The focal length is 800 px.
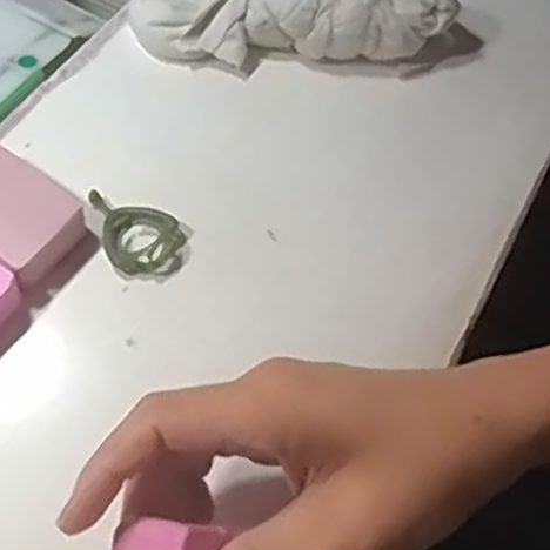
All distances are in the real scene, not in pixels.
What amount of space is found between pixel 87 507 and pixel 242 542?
0.050 metres

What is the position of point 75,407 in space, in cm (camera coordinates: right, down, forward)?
(-8.6, 5.6, 35.0)

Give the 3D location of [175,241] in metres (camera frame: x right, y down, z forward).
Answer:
(-0.048, -0.017, 0.390)

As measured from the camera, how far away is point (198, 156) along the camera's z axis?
16.56 inches

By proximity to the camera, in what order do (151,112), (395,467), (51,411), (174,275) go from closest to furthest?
1. (395,467)
2. (51,411)
3. (174,275)
4. (151,112)

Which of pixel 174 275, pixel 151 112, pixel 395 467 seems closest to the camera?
pixel 395 467

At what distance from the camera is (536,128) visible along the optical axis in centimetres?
44.5

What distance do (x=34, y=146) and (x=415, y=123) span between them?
208mm

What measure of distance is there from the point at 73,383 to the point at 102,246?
6.8 cm

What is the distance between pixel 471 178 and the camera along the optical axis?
43.4 cm

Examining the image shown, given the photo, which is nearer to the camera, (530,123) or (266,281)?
(266,281)

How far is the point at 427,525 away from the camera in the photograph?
0.259 meters

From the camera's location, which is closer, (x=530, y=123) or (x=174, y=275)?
(x=174, y=275)

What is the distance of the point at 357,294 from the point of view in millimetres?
394

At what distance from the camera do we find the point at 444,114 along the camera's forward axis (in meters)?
0.448

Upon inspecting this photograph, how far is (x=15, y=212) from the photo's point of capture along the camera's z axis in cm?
36.9

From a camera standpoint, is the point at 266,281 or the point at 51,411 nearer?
the point at 51,411

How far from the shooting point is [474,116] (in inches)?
17.64

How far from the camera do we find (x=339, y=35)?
43.7cm

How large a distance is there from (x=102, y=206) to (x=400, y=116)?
17.1cm

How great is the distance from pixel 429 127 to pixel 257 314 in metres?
0.150

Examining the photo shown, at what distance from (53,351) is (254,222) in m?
0.115

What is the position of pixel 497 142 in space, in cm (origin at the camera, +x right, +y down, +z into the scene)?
(12.3, -7.3, 44.4)
